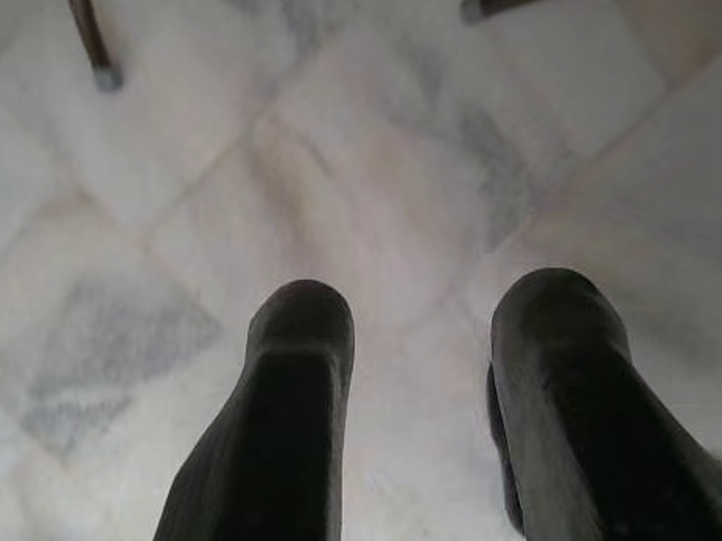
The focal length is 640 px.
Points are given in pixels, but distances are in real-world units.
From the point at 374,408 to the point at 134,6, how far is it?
0.468m

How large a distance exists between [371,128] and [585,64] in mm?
208

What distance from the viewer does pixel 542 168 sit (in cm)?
59.4

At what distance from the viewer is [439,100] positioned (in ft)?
1.994

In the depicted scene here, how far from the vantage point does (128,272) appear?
0.651 metres

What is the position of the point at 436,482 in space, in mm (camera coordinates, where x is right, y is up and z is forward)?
(73, -204, 605)

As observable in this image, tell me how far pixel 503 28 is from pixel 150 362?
0.475 m

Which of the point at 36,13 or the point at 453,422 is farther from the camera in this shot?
the point at 36,13

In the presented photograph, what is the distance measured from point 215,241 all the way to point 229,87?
0.153 metres

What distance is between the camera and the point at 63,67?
0.662 meters

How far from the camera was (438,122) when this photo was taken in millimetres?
608

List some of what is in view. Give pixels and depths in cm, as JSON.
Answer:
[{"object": "tiled floor", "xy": [343, 191], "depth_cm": 62.1}]

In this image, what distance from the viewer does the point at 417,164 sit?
61.1 cm

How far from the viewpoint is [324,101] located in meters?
0.624

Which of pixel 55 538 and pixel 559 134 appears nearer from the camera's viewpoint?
pixel 559 134

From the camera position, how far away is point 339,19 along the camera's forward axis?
622 mm

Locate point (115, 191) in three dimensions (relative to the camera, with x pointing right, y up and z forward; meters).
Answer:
(-0.248, 0.080, 0.653)
